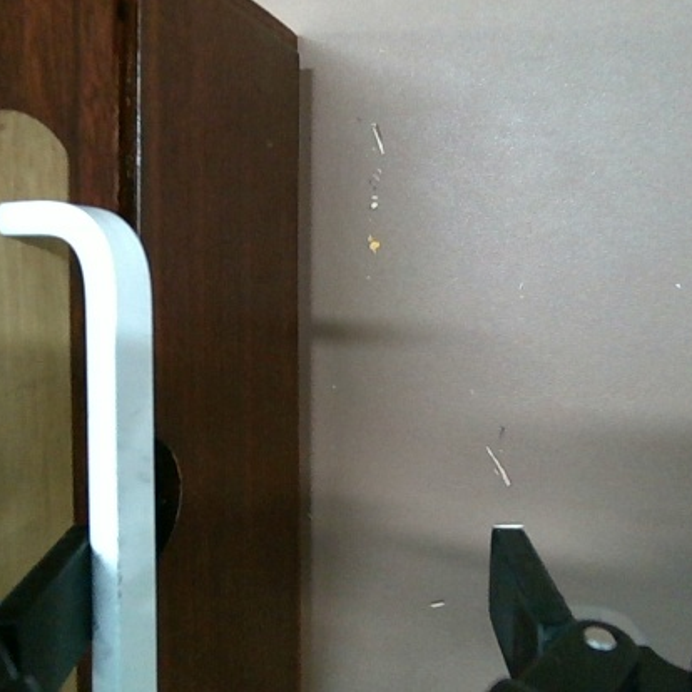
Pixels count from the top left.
Query: how much to nudge the hand left or right for the white handle
(in m)
Result: Should be 0.040 m to the left.
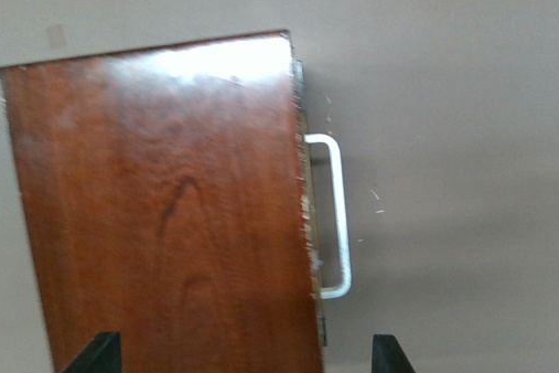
Query: how much to nudge the hand left or right for the white handle
(in m)
Result: Should be 0.096 m to the right.
